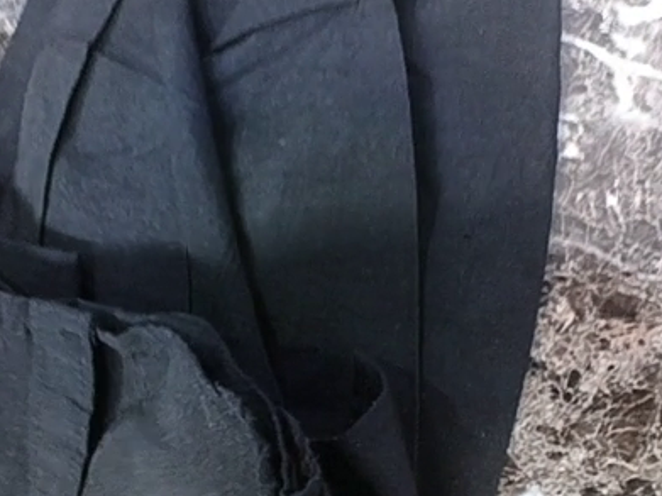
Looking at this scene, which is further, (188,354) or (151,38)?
(151,38)

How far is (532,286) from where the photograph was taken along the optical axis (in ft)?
0.552

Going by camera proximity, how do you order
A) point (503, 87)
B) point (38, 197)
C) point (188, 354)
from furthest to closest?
point (38, 197) → point (503, 87) → point (188, 354)

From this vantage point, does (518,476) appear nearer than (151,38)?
Yes

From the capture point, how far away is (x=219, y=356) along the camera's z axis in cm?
15.7

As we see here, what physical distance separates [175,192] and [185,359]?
61 millimetres

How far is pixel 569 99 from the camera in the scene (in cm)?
18.3

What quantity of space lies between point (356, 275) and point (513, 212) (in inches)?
2.05

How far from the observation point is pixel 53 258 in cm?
19.3

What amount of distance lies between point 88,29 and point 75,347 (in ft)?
0.424

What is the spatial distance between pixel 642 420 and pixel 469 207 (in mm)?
85

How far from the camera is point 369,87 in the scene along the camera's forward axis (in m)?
0.179

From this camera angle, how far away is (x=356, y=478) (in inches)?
5.82

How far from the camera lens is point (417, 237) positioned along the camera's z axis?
0.567 feet

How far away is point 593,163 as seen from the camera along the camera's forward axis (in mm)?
176

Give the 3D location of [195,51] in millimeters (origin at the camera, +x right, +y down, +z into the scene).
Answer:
(-50, -73, 203)

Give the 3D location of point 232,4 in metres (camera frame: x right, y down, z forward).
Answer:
(-0.038, -0.096, 0.213)

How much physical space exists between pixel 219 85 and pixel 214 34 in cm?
2.5

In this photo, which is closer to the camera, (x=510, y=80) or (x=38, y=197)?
(x=510, y=80)

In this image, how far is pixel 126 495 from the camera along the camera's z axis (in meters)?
0.163

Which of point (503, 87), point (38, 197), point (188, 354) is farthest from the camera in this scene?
point (38, 197)

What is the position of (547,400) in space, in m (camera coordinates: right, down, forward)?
(0.066, 0.046, 0.163)

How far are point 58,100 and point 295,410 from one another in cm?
15.1
